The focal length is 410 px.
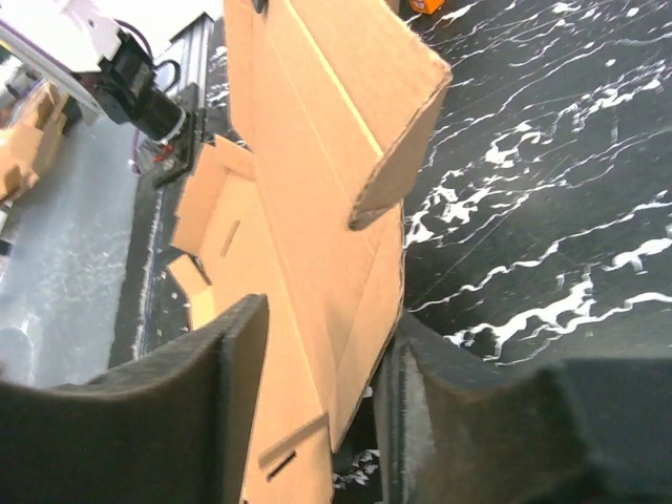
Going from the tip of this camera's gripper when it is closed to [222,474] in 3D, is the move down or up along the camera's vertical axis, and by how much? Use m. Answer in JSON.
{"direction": "down", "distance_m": 0.033}

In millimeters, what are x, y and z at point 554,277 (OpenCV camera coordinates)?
(135, 13, 254)

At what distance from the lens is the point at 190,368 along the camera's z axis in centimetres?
8.1

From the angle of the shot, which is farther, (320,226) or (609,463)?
(320,226)

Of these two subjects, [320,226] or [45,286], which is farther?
[45,286]

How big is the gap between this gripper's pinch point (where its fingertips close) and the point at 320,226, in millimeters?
38

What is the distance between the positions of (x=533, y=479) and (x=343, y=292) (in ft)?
0.40

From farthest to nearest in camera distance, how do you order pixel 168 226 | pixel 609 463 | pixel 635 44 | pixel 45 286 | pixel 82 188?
pixel 82 188 → pixel 45 286 → pixel 168 226 → pixel 635 44 → pixel 609 463

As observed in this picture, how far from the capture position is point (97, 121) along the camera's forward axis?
841mm

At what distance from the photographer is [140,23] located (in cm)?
77.0

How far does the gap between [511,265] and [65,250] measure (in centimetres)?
66.0

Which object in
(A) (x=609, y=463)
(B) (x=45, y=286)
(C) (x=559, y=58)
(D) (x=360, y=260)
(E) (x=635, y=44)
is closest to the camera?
(A) (x=609, y=463)

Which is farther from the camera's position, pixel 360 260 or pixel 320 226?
pixel 320 226

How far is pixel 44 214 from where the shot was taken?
76.6 centimetres

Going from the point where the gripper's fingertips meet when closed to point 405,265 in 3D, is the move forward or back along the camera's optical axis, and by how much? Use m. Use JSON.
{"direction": "forward", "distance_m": 0.163}

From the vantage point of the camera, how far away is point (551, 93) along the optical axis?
312 mm

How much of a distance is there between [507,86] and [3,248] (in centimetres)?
90.4

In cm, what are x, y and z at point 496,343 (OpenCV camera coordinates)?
(9.9, 5.4, 25.5)

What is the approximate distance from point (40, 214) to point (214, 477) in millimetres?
881

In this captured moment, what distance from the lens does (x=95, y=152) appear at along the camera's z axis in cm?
76.5

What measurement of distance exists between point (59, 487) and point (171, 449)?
2.2 centimetres

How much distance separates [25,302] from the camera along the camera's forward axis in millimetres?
637

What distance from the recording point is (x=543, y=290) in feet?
0.83

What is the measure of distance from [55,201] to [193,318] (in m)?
0.56

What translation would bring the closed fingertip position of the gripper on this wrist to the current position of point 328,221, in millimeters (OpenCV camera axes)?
(5, -30, 13)

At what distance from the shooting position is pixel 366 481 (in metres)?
0.26

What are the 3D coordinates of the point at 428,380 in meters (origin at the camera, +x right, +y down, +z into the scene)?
(0.016, 0.022, 0.072)
